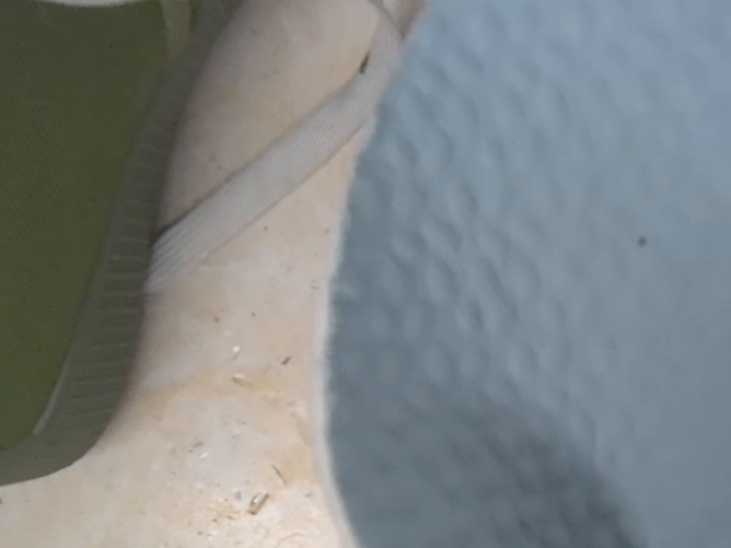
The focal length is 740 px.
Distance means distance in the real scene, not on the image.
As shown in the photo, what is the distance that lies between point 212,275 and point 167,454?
54 mm

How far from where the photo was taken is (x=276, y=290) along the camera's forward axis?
0.24m

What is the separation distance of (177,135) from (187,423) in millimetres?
79

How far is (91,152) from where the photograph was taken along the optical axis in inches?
7.76

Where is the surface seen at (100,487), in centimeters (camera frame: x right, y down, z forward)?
(-8.0, 6.5, 25.9)

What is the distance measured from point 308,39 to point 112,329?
9.3 centimetres

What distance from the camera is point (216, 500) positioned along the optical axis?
245mm

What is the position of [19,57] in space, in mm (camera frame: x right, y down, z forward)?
(-64, -37, 182)

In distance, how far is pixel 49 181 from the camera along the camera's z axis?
19.3 cm

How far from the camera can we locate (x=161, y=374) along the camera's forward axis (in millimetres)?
251

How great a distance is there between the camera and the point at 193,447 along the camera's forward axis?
248 mm

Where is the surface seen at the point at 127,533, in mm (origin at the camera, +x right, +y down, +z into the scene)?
(-72, 79, 255)

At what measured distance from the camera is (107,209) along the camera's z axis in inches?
8.19

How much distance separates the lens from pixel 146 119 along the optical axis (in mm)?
208

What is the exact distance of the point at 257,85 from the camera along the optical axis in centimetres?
24.1
